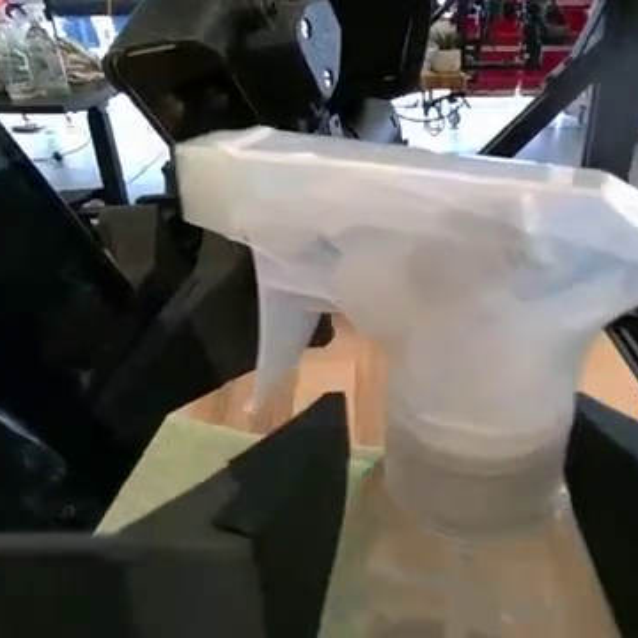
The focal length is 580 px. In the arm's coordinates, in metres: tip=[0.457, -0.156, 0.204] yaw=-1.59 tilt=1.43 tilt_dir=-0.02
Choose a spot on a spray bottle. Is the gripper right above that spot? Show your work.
Spray bottle: at (479, 257)
Where the gripper would land: (459, 424)
Gap right in the image: about -0.001 m
Gap up in the image: about -0.009 m (measured parallel to the ground, though from here the point appears above the landing spot)
Image right, in the arm's axes = (cos(yaw), sin(yaw)) = (cos(-1.59), sin(-1.59)) = (-0.019, -1.000)
Image up, in the arm's axes = (-sin(yaw), cos(yaw)) = (1.000, -0.019)
Move = gap right * image right + gap up * image up = -0.001 * (-0.019, -1.000) + (-0.009) * (1.000, -0.019) = (-0.009, 0.001) m
Goal = tip + move = (0.457, -0.156) + (-0.009, 0.001) = (0.448, -0.155) m
Length of the move = sqrt((-0.009)^2 + 0.001^2) = 0.009 m
Lined up (within 0.02 m)? 0.009 < 0.02, so yes
